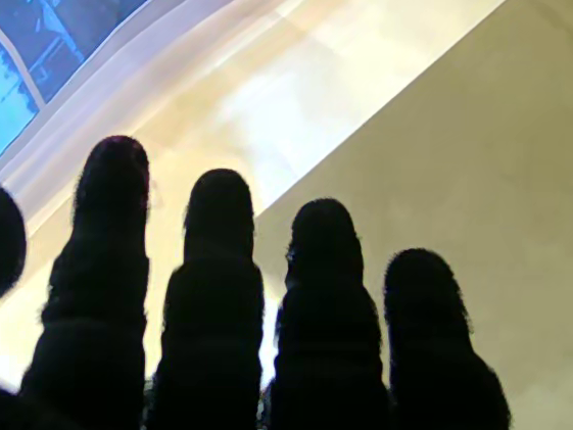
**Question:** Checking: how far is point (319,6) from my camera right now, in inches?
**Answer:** 27.0 in

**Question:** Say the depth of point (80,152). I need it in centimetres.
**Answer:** 67.6 cm

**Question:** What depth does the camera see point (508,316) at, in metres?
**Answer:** 0.241 m

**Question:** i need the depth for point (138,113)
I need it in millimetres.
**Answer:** 675 mm

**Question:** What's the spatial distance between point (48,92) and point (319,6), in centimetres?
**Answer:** 36.9 cm

